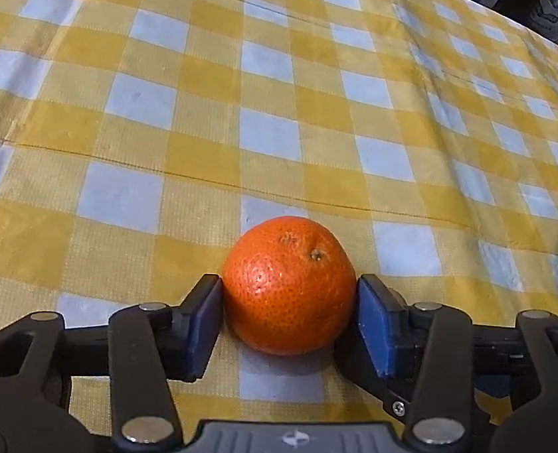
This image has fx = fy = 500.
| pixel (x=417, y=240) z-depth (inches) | 8.8 |
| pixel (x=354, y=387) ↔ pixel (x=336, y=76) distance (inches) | 7.2 |
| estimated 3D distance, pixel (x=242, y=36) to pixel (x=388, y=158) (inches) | 4.3 |
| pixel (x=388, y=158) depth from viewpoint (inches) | 9.9 |
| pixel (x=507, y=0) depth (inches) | 67.6 |
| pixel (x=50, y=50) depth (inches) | 8.1 |
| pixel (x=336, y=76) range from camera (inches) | 11.0 |
